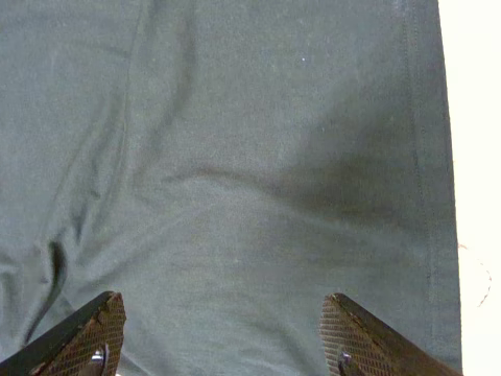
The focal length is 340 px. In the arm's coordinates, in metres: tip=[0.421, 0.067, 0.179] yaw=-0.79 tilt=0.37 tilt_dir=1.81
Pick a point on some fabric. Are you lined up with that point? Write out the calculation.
Fabric: pixel (186, 158)
Going straight down, the gripper lands at: (296, 178)
Gap right in the image: about -0.093 m
Gap up in the image: about 0.012 m
Image right, in the arm's axes = (cos(yaw), sin(yaw)) = (cos(-0.79), sin(-0.79)) = (0.704, -0.710)
Image up, in the arm's axes = (-sin(yaw), cos(yaw)) = (0.710, 0.704)
Move = gap right * image right + gap up * image up = -0.093 * (0.704, -0.710) + 0.012 * (0.710, 0.704) = (-0.057, 0.074) m
Target = tip + move = (0.421, 0.067) + (-0.057, 0.074) = (0.364, 0.141) m
Length of the move = sqrt((-0.057)^2 + 0.074^2) = 0.093 m
Lined up (within 0.02 m)? 0.093 >= 0.02, so no
